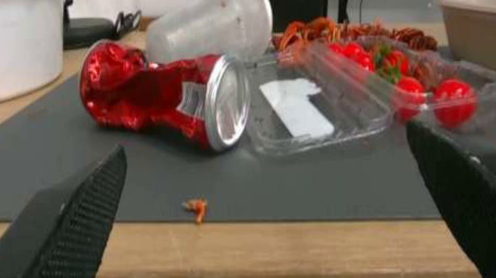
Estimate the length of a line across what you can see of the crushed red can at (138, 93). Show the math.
Real size ≈ 14.0 cm
Opposite edges: (79, 86), (249, 106)
Size in the image = √((249 - 79)² + (106 - 86)²) = 171 px
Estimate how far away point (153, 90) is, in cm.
25.9
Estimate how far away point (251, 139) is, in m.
0.250
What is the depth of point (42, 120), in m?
0.308
